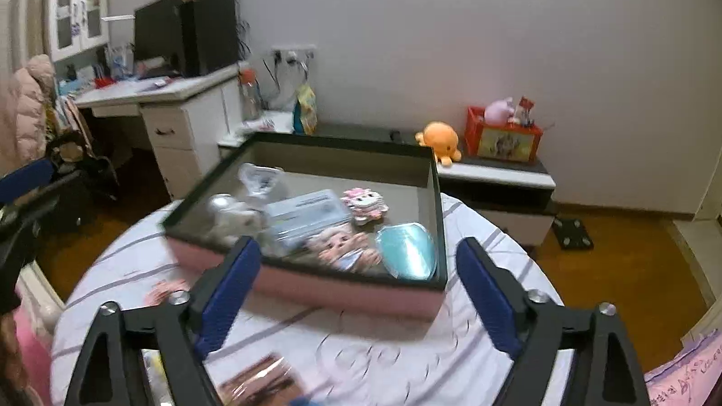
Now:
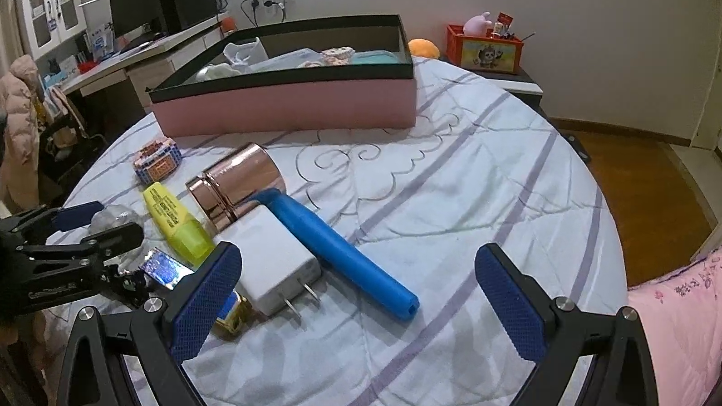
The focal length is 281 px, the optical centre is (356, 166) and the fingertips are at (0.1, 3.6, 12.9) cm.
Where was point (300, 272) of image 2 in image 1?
out of view
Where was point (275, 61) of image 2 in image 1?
[296, 205]
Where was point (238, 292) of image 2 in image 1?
out of view
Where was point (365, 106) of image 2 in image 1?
[390, 305]
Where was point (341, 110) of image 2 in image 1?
[366, 304]
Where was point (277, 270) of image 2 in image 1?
out of view
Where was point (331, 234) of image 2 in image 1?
out of view
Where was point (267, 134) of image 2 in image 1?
[288, 309]
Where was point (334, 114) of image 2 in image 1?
[357, 305]
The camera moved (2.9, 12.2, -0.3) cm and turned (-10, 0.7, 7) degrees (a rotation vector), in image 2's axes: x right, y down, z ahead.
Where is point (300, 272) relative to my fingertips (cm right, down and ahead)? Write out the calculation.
Same point in image 1: out of view, so can't triangulate
Estimated depth ≈ 12.5 cm
Right of the camera ≈ -2.7 cm
Down from the camera ≈ 5.1 cm
From the fingertips = (right, down, depth) - fingertips = (-2.7, 5.1, 12.5) - (0.1, 3.6, 12.9) = (-2.8, 1.5, -0.4) cm
Between the fingers? maybe
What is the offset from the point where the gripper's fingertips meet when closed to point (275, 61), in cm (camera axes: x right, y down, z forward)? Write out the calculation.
Same point in image 1: (296, 205)
Lens distortion: too large to triangulate
Estimated depth ≈ 30.1 cm
Right of the camera ≈ -9.4 cm
Down from the camera ≈ -12.3 cm
From the fingertips = (right, down, depth) - fingertips = (-9.4, -12.3, 30.1) - (0.1, 3.6, 12.9) = (-9.5, -15.9, 17.2) cm
Between the fingers? no
